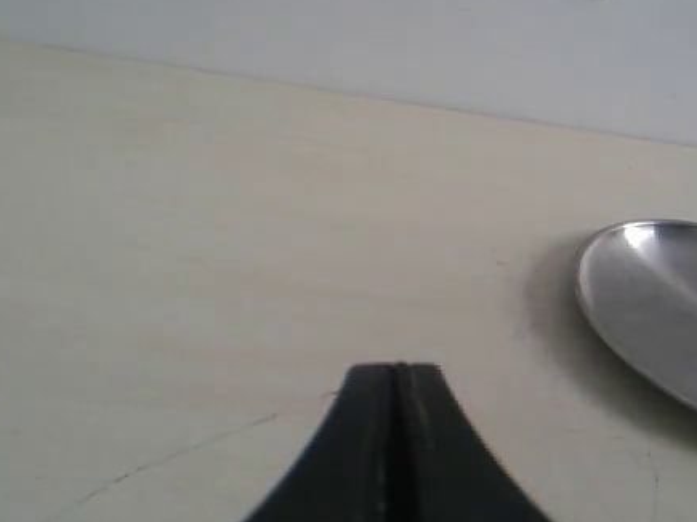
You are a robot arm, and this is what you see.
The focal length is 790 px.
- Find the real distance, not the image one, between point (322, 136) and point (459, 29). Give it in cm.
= 15.0
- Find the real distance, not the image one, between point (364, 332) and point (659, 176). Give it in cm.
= 33.3
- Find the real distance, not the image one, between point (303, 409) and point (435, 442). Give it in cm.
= 30.1
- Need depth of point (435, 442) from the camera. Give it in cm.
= 9.2
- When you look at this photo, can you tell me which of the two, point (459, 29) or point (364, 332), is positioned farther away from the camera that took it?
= point (459, 29)
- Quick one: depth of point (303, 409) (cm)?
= 38.7
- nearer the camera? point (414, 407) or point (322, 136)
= point (414, 407)
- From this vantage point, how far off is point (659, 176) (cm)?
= 63.3
